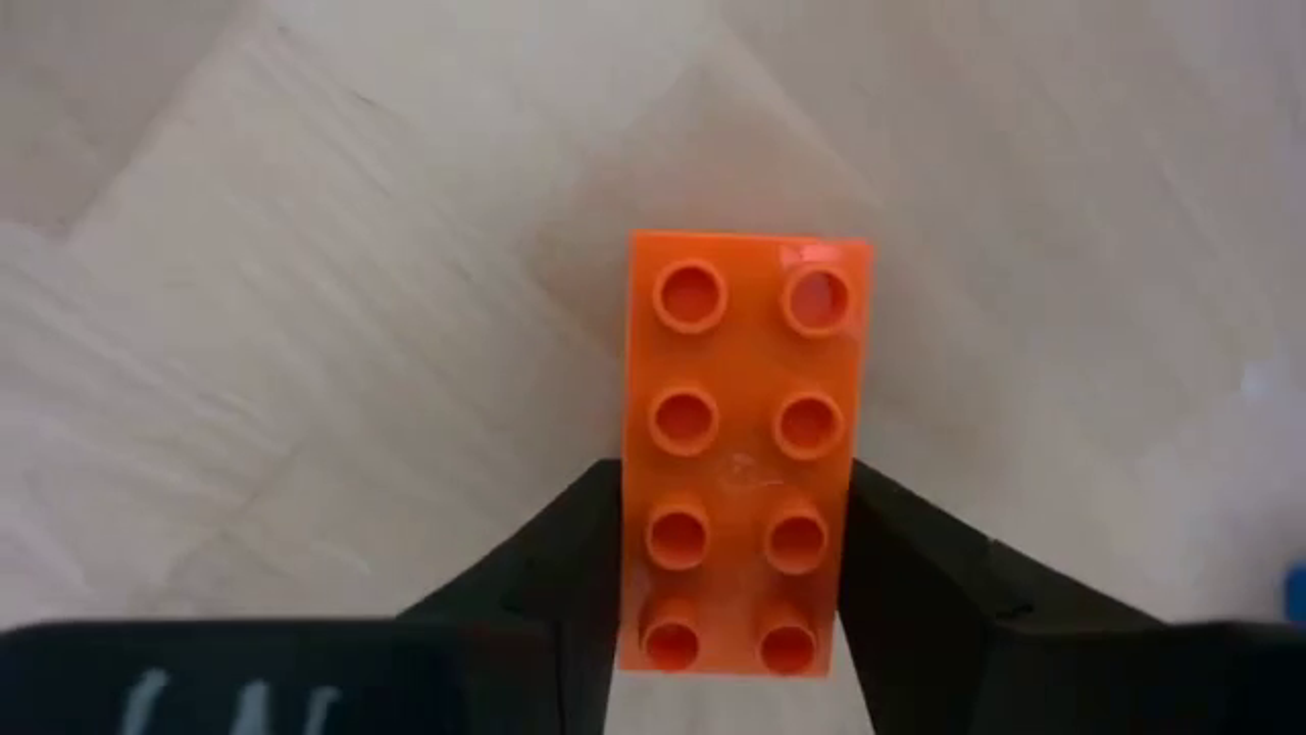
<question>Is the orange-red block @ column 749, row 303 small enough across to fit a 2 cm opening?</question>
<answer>No.</answer>
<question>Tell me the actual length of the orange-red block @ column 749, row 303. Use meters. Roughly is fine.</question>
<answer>That's around 0.06 m.</answer>
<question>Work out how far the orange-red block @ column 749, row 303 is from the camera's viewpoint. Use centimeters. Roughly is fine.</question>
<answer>It's about 9 cm away.</answer>
